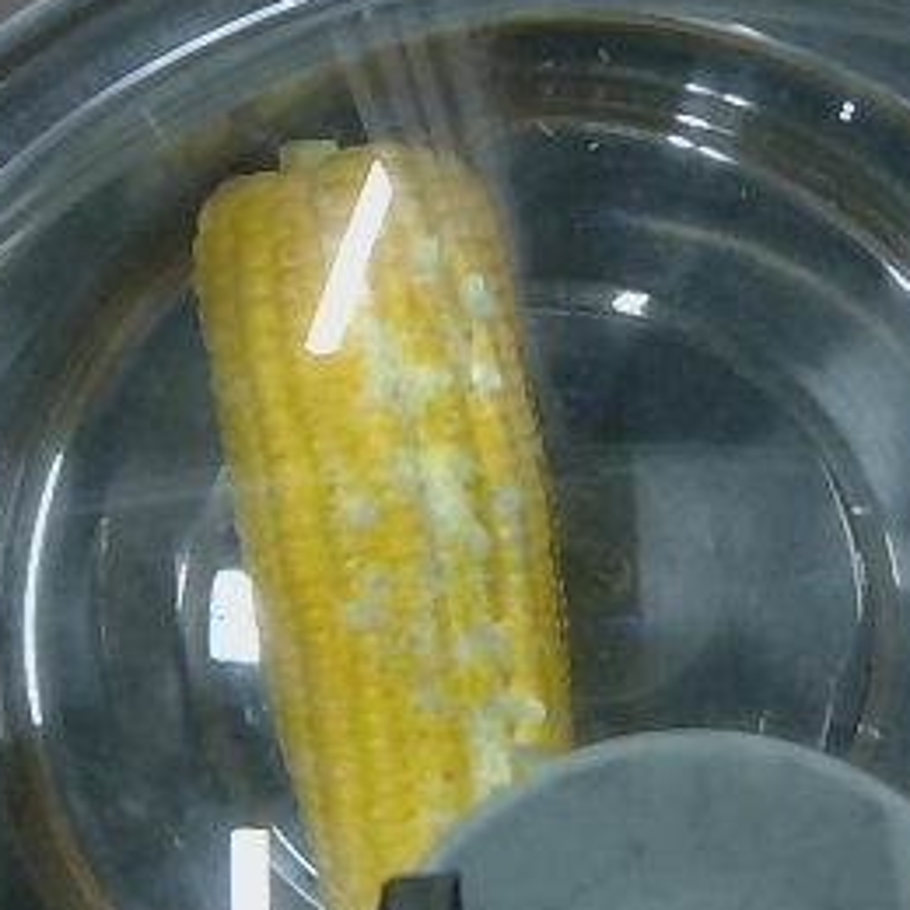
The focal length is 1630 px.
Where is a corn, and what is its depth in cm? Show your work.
Position in the image: (355, 313)
Opposite edges: (249, 571), (548, 516)
Apparent span = √((548 − 249)² + (571 − 516)²) = 304 px
True span ≈ 4.8 cm
Distance from the camera = focal length × true span / apparent span = 1630 × 4.8 / 304 = 25.7 cm
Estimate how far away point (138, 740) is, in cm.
28.4
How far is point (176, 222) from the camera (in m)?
0.24
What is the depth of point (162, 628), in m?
0.28
